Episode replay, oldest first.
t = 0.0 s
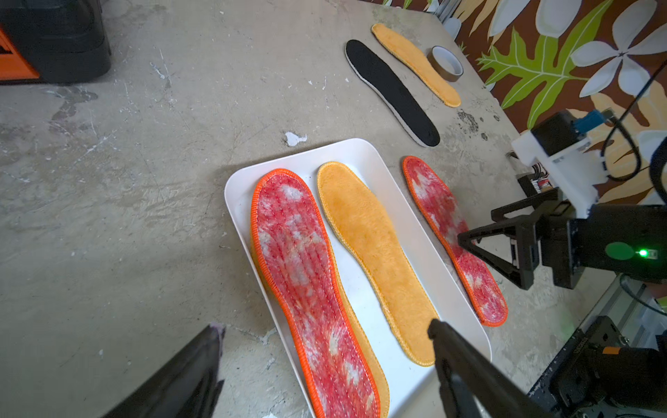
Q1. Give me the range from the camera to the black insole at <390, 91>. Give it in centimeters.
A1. Around 41.4 cm.

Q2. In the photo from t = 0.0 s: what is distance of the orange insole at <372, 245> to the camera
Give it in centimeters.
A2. Around 26.8 cm.

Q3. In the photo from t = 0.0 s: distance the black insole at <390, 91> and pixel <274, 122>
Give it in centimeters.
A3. Around 22.6 cm.

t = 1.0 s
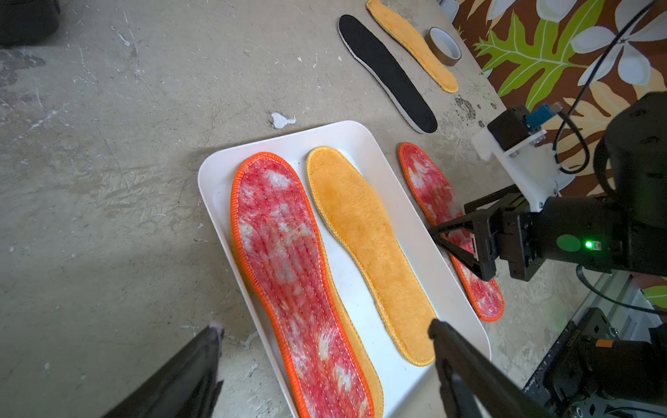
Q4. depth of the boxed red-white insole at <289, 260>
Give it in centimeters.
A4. Around 20.1 cm.

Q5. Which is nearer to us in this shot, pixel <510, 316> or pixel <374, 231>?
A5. Pixel <374, 231>.

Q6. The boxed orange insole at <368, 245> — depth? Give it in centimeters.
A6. Around 24.5 cm.

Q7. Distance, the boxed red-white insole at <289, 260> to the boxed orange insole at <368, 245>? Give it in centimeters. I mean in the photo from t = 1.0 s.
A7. Around 8.8 cm.

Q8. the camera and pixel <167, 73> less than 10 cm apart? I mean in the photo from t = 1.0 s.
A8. No.

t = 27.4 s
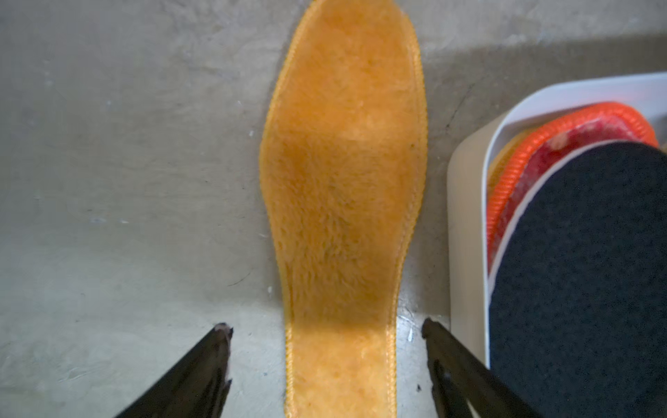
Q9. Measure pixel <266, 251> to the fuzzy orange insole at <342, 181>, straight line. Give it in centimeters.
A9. Around 5.2 cm.

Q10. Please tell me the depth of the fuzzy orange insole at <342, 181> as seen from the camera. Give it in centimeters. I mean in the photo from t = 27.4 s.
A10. Around 11.2 cm.

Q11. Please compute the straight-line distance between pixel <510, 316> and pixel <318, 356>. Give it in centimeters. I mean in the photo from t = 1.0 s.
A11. Around 27.7 cm.

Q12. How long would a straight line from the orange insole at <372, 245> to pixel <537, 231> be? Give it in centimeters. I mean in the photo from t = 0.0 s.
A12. Around 15.6 cm.

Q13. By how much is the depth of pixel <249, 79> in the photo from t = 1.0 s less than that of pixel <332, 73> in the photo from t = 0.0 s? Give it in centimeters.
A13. 10.8 cm.

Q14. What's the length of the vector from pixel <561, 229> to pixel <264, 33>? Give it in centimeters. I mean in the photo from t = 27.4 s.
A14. Around 14.8 cm.

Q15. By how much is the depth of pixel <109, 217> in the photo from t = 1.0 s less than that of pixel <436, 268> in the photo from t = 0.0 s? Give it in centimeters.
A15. 8.8 cm.

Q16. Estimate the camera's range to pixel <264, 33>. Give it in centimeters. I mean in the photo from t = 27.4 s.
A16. Around 11.1 cm.

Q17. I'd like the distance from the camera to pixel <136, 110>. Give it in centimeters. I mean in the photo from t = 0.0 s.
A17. Around 24.8 cm.

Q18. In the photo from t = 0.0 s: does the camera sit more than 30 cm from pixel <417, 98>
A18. Yes.

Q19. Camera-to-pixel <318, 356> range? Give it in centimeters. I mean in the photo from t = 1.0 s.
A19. Around 18.4 cm.

